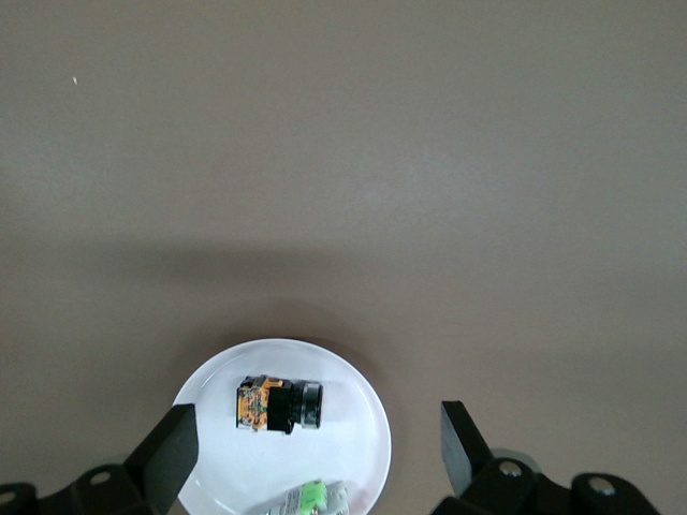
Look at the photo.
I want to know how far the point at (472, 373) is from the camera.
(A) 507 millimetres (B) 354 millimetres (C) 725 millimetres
B
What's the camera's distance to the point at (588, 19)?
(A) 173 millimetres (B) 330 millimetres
B
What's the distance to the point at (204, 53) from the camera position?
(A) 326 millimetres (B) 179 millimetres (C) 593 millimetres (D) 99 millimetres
A
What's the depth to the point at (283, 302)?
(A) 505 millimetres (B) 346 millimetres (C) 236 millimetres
B
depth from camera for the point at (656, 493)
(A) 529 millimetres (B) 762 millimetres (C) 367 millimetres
C
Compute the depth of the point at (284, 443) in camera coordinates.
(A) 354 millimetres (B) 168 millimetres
A
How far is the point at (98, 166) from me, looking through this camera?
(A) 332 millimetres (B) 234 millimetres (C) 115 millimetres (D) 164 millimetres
A
